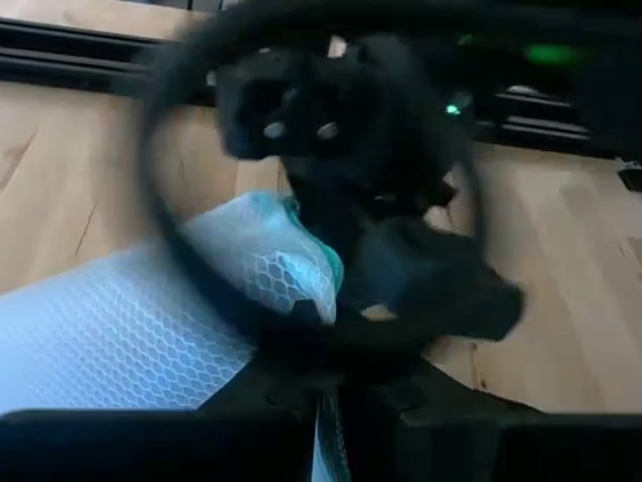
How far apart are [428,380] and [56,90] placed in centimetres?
45.9

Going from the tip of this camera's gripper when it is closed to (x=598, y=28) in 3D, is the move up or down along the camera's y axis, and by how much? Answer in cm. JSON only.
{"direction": "up", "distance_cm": 7.1}

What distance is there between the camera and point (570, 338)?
33.7cm

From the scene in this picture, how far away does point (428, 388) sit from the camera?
0.212ft

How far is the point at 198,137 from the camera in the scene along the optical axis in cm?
39.5

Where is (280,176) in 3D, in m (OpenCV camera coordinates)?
(-0.037, -0.057, 0.383)

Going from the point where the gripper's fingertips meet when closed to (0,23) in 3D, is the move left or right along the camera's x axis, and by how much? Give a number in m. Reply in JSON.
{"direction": "left", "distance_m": 0.328}

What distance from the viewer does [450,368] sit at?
0.300 metres

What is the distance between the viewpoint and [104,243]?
1.006 feet

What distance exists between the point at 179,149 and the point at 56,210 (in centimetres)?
11.6

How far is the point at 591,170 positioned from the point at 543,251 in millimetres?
148

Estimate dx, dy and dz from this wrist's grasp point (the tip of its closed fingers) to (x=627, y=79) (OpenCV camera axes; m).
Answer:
(0.075, -0.060, 0.004)

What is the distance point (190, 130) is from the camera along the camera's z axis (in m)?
0.398

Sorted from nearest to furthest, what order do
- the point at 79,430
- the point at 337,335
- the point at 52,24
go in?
1. the point at 79,430
2. the point at 337,335
3. the point at 52,24

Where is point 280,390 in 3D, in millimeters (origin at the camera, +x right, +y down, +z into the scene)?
(-6, 21, 61)

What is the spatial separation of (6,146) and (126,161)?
0.332 feet

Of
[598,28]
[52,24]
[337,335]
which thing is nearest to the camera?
[337,335]

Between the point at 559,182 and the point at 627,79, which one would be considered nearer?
the point at 627,79

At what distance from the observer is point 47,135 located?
0.359 meters

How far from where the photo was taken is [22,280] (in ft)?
0.903

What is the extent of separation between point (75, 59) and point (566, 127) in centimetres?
50.9

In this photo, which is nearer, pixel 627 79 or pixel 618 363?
pixel 627 79

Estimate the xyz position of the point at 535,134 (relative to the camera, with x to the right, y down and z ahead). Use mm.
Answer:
(222, -110, 469)

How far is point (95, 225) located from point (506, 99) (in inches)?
17.12

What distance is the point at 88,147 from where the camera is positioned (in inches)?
14.18

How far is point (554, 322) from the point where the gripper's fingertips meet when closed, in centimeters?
29.5

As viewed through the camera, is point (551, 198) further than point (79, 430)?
Yes
